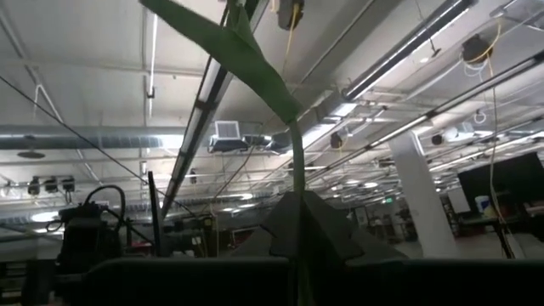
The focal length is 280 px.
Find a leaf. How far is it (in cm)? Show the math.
Pixel: (229, 43)
Edges: (217, 61), (249, 23)
Apparent size = √((249 − 217)² + (61 − 23)²) = 50 px
True size ≈ 2.2 cm
Depth = focal length × true size ÷ apparent size = 280 × 2.2 ÷ 50 = 12.3 cm
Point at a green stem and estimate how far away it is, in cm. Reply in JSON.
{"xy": [299, 185], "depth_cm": 11.3}
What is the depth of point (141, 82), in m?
3.075
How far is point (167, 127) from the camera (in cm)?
377.7
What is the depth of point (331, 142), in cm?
525.4
